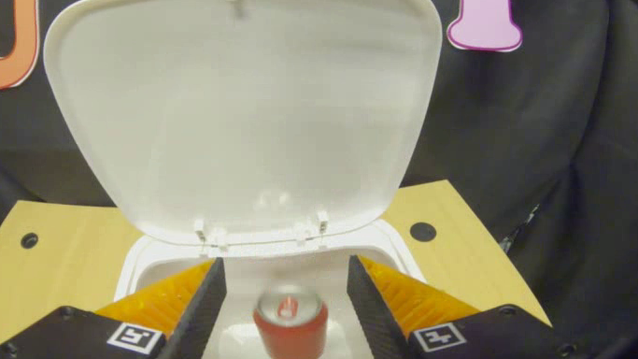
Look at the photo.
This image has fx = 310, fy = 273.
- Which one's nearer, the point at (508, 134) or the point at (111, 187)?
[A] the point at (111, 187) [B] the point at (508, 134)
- [A]
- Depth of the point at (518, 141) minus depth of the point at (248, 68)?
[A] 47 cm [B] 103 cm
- [A]
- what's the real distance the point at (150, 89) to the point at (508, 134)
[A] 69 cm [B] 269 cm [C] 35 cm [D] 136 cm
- [A]
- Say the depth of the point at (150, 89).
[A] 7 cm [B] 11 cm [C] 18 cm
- [B]
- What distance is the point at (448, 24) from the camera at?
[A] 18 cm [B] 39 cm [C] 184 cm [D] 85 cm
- [B]
